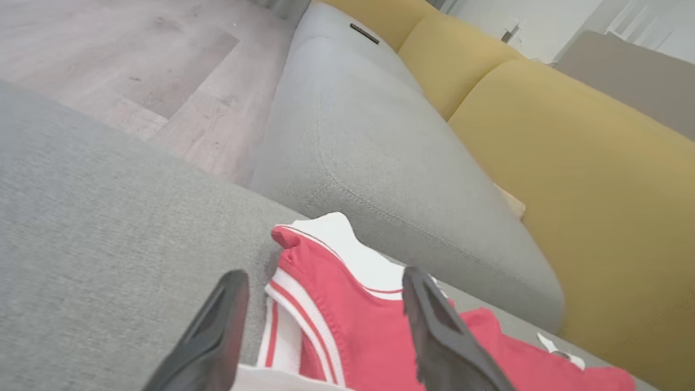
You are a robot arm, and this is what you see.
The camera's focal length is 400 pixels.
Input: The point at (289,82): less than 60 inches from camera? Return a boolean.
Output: True
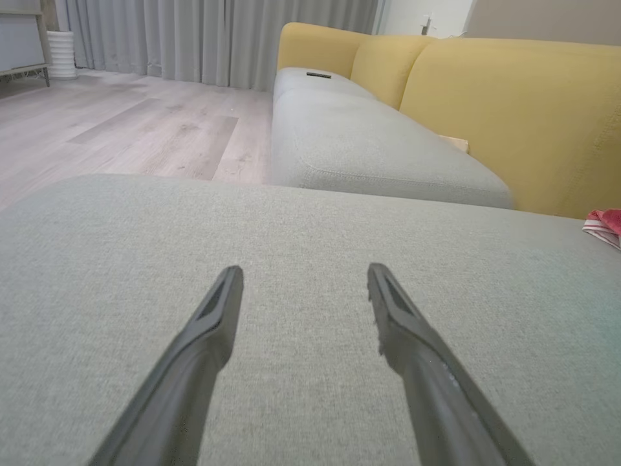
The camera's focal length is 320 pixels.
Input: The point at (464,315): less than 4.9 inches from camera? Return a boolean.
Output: False
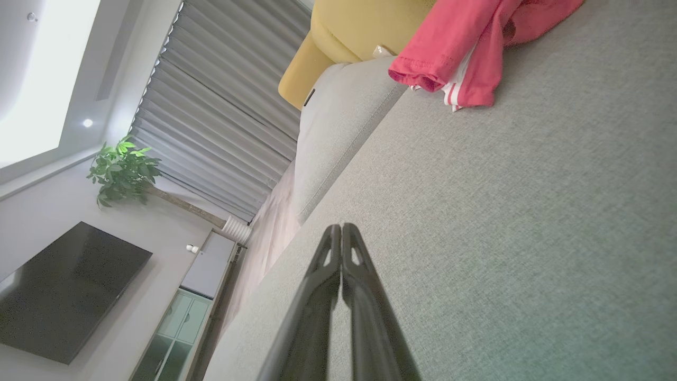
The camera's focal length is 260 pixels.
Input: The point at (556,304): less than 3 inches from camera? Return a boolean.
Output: False
